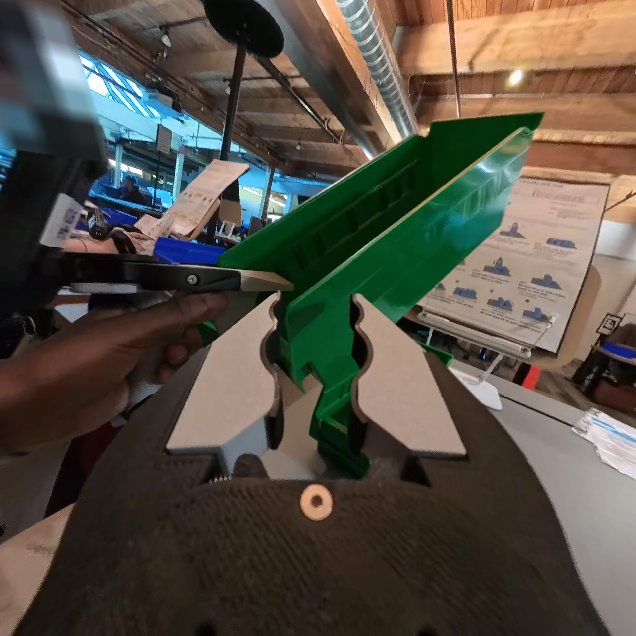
Find the depth of pixel (621,94).
a. 10.0 feet
b. 15.3 feet
c. 23.3 feet
a.
How far away from the viewer does the grey table at (550,464) sit?
a. 2.1 feet
b. 1.4 feet
b.
If you measured straight from the grey table at (550,464) to pixel (552,73) with a ruler, what would you get?
a. 6.1 feet
b. 24.2 feet
c. 9.7 feet
d. 15.3 feet
d.
From the camera, how far is pixel (552,73)?
a. 17.8 feet
b. 10.1 feet
c. 5.7 feet
b.
Looking at this photo, what's the depth of pixel (576,215)?
a. 1.9 feet
b. 1.0 feet
a.
Checking: how far is pixel (523,46) from my camera right now?
a. 17.9 feet
b. 3.9 feet
c. 8.3 feet
c.
